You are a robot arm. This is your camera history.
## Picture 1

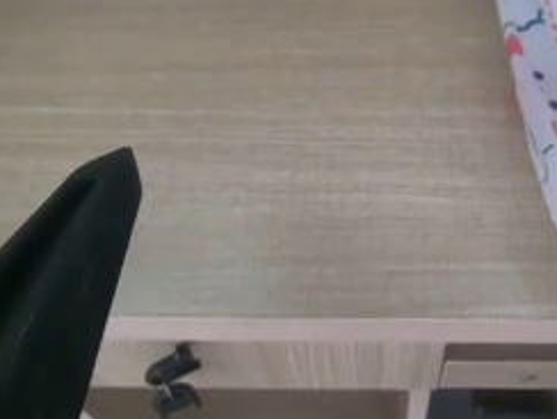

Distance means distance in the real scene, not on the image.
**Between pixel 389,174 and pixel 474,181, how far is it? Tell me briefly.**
That's roughly 43mm.

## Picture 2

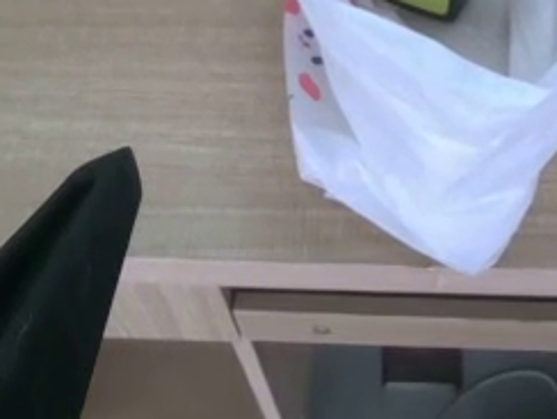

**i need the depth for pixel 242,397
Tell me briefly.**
About 896mm from the camera.

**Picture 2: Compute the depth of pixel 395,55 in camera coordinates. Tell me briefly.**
About 268mm.

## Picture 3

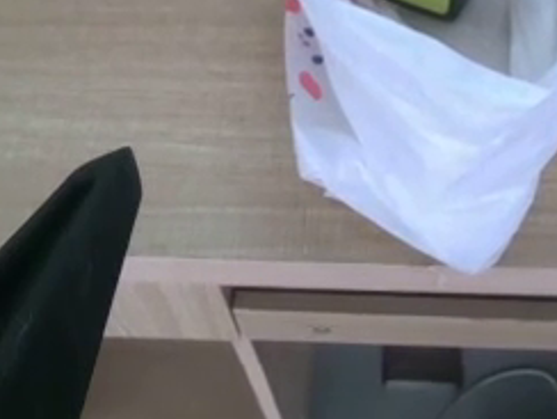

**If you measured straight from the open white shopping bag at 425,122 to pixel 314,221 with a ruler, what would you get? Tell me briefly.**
Estimated: 110mm.

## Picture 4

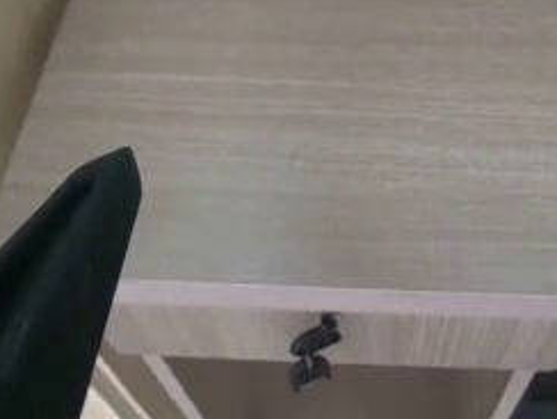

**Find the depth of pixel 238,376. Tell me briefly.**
It's roughly 819mm from the lens.

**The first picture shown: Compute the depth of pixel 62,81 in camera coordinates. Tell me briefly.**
439mm or so.

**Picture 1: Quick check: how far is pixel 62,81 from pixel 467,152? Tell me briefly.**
I get 228mm.

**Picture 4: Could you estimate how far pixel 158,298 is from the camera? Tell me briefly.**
About 369mm from the camera.

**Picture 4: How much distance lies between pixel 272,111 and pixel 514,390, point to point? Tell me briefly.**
It comes to 290mm.

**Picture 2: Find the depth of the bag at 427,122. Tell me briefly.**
Approximately 272mm.

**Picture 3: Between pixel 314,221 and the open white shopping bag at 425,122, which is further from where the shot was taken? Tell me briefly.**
Looks like pixel 314,221.

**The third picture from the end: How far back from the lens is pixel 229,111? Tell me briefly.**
About 411mm from the camera.

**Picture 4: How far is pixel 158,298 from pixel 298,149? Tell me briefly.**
Just about 101mm.

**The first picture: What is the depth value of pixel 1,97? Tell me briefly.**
That's 437mm.

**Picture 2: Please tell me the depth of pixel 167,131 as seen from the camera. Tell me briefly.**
408mm or so.

